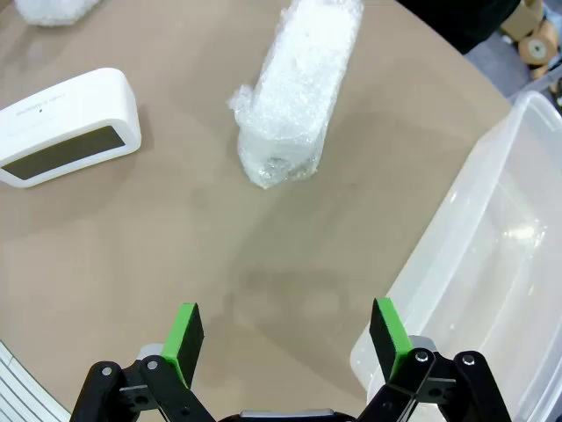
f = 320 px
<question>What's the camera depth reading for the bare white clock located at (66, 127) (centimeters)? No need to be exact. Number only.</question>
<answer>18</answer>
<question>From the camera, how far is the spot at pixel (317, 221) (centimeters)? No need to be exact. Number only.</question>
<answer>28</answer>
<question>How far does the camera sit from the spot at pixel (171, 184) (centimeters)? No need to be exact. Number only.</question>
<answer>26</answer>
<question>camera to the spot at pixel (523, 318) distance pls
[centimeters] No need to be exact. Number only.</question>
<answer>28</answer>
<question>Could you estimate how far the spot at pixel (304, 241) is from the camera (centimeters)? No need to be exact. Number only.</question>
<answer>27</answer>
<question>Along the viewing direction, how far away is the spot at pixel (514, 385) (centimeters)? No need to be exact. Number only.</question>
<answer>23</answer>
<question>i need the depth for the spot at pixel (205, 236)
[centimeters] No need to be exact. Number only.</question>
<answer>26</answer>
